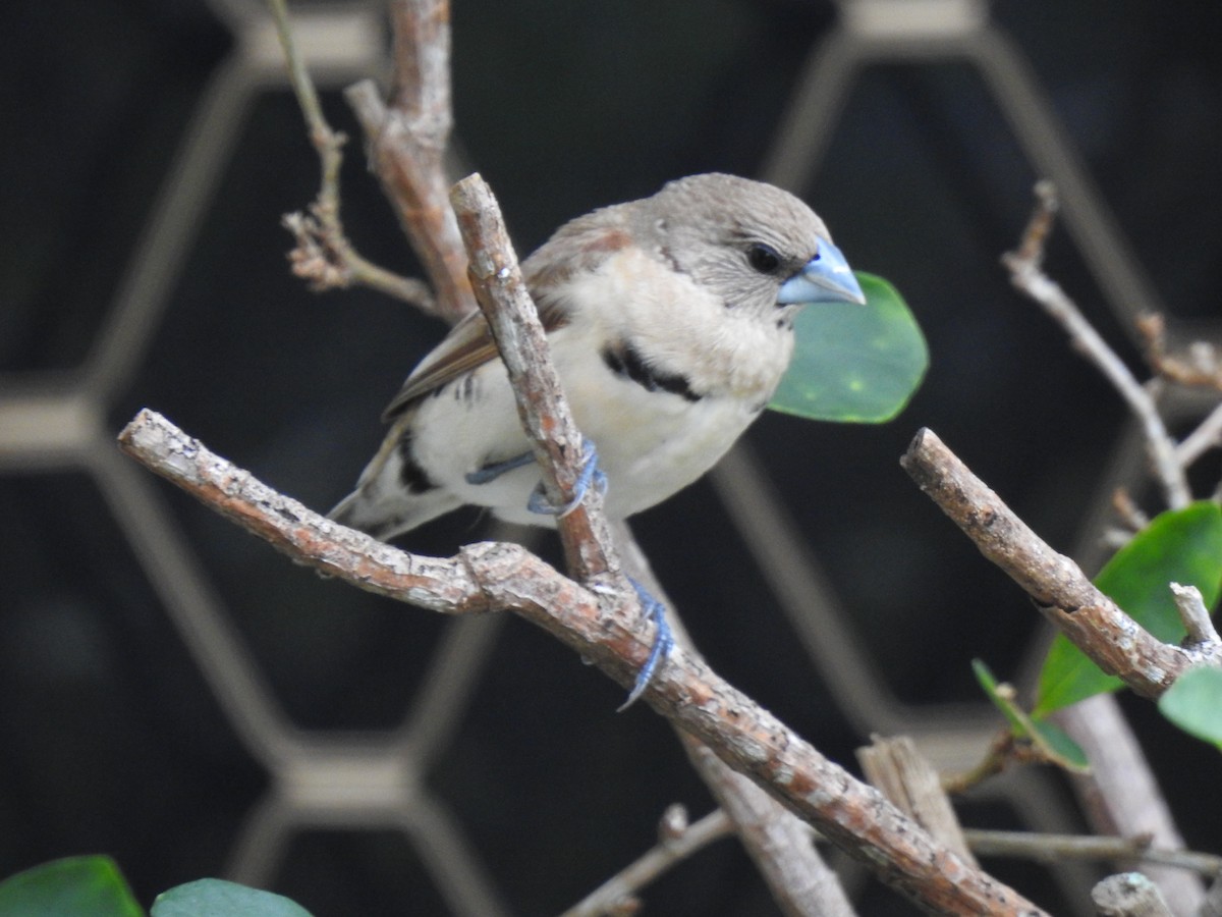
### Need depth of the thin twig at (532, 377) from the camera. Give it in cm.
Approximately 29.1 centimetres.

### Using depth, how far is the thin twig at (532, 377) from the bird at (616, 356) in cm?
Approximately 6.6 centimetres.

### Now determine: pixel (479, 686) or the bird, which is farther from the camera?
Pixel (479, 686).

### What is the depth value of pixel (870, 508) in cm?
Approximately 48.4 centimetres.

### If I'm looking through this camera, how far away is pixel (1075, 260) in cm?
Approximately 47.1 centimetres.

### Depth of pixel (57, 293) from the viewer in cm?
Approximately 48.5 centimetres.

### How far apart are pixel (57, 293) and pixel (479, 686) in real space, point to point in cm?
Approximately 12.3 centimetres.

